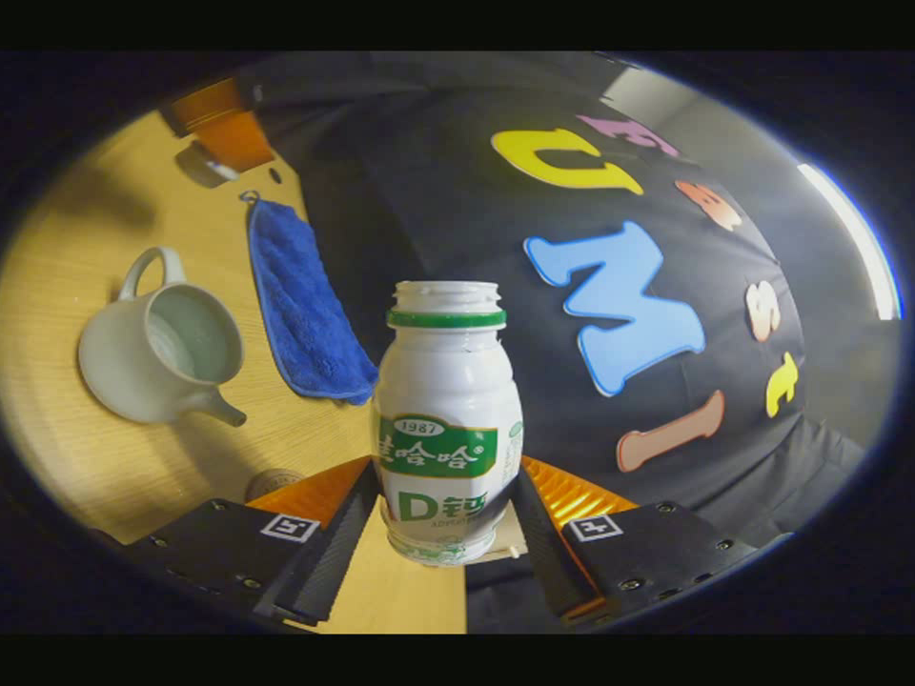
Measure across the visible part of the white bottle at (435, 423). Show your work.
Actual span ~ 5.3 cm
Edge pixels: (376, 423), (521, 423)
Apparent span = 521 - 376 = 145 px
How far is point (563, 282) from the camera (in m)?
0.477
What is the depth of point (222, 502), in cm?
8.1
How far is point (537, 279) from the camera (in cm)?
48.6
